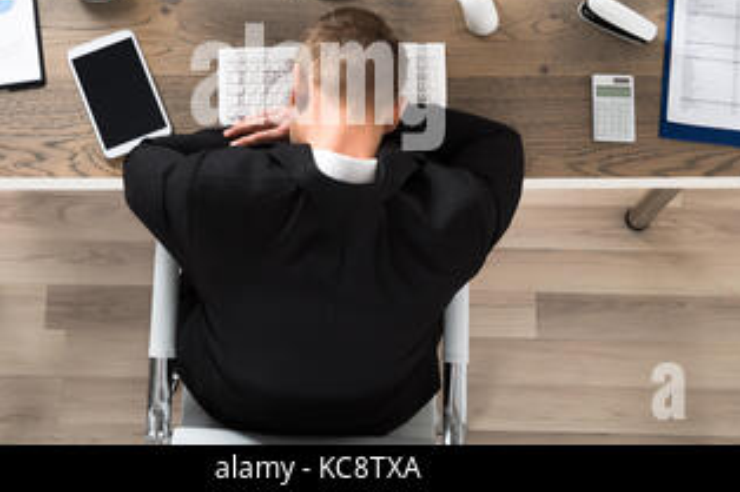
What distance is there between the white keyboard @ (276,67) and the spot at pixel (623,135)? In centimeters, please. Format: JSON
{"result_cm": 59}

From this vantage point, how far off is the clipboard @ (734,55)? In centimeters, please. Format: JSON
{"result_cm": 193}

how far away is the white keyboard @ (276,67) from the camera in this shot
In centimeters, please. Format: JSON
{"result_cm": 191}

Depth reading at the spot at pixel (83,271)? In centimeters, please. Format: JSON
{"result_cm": 249}

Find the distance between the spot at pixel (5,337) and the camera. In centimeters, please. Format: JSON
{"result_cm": 245}

